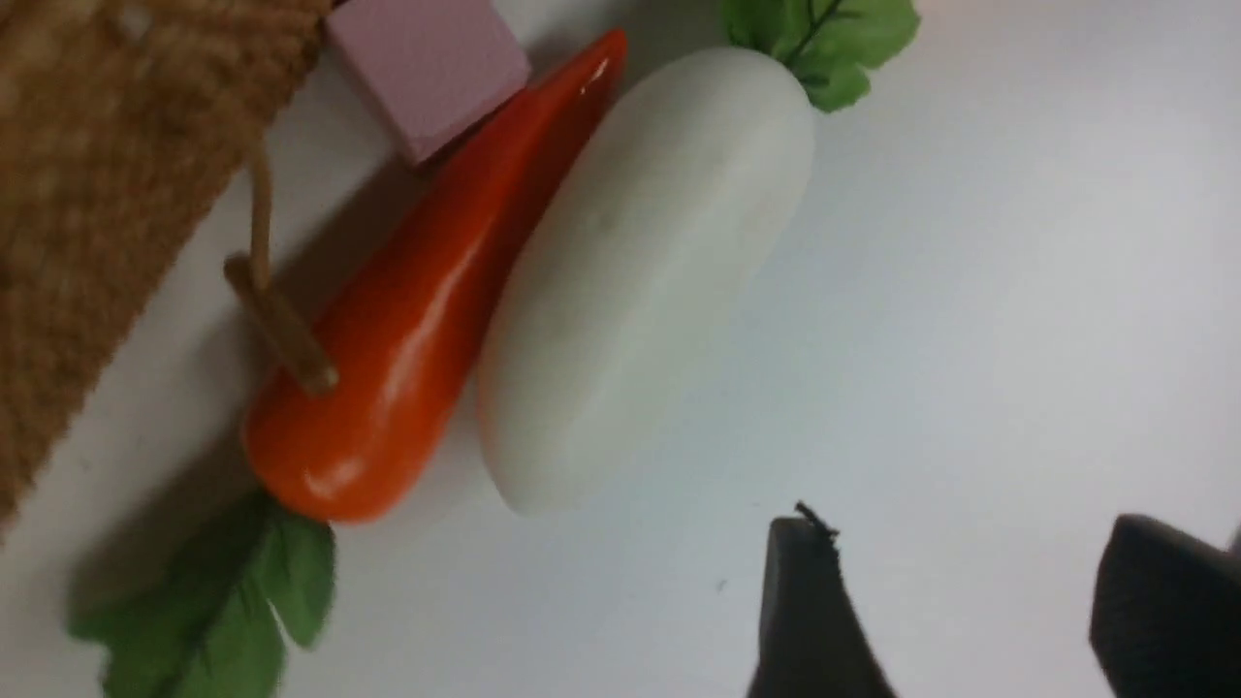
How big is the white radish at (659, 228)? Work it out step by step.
Physical size ≈ 11.8 cm
Endpoints: (499, 490), (765, 56)
Size in the image = √((765 - 499)² + (490 - 56)²) = 509 px
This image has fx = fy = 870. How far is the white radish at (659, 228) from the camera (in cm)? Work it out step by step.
Distance = focal length · physical size / size in the image = 870 · 11.8 / 509 = 20.2 cm
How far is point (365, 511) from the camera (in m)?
0.203
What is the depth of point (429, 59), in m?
0.200
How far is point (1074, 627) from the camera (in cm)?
28.1
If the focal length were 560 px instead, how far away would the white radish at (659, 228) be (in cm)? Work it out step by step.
Distance = focal length · physical size / size in the image = 560 · 11.8 / 509 = 13.0 cm
